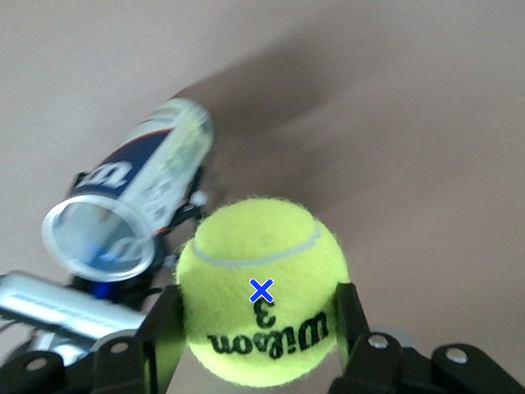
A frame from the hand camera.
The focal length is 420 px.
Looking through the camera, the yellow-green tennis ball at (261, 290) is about 13.6 cm away.
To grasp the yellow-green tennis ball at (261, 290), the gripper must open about 6.0 cm.
